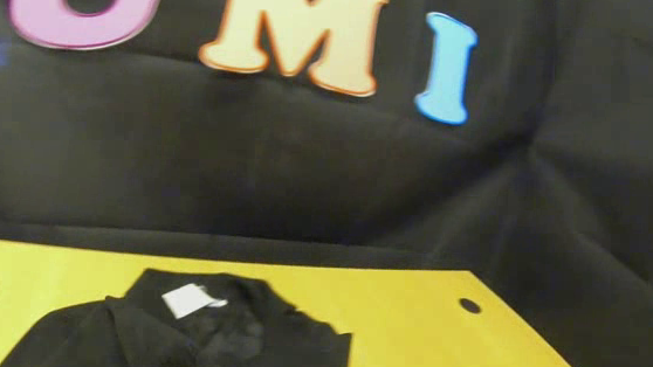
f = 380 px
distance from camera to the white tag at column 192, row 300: 395 mm
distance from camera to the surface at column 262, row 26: 574 mm
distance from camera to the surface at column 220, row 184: 609 mm
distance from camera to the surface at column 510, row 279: 973 mm
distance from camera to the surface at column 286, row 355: 351 mm
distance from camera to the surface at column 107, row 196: 533 mm
